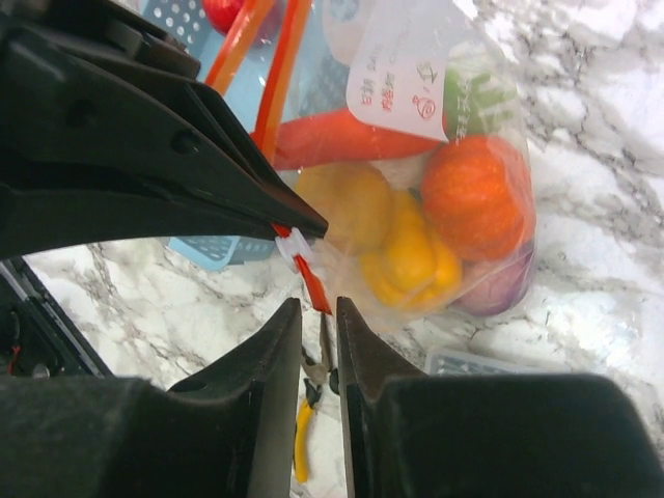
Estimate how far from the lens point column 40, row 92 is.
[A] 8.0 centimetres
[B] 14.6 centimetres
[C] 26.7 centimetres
A

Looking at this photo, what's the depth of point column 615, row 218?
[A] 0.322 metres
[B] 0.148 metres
A

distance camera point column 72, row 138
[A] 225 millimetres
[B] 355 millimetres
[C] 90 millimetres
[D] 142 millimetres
C

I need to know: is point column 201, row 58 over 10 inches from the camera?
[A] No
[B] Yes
B

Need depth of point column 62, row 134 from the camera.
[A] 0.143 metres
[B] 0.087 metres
B

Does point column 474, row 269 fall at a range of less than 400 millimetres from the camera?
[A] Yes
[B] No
A

